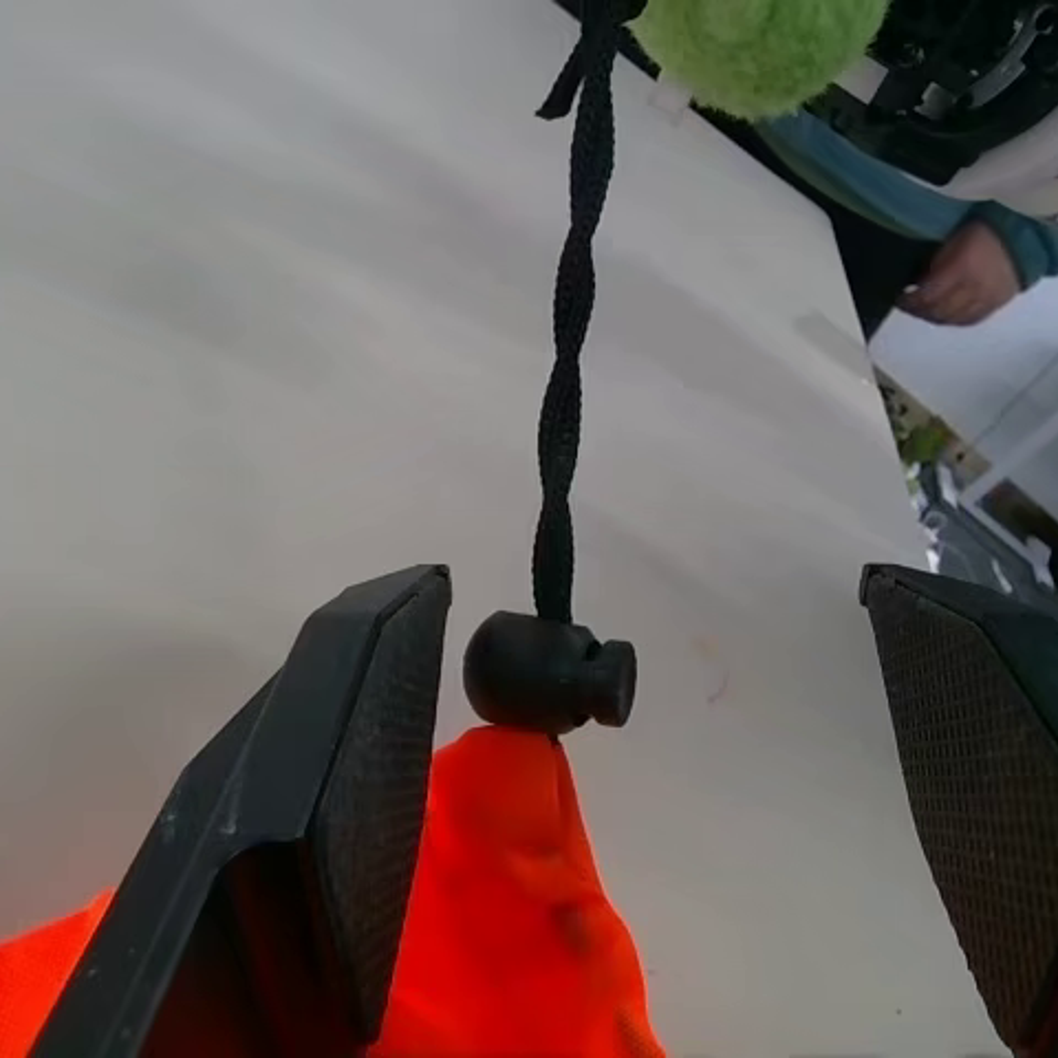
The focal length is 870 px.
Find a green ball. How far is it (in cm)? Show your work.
Location: (750, 56)
Edges: (653, 59), (858, 59)
Size in the image = 858 - 653 = 205 px
Physical size ≈ 3.1 cm
Depth = focal length * physical size / size in the image = 870 * 3.1 / 205 = 13.2 cm
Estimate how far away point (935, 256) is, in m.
0.856
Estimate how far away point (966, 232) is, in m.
0.839
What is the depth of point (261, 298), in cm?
22.4
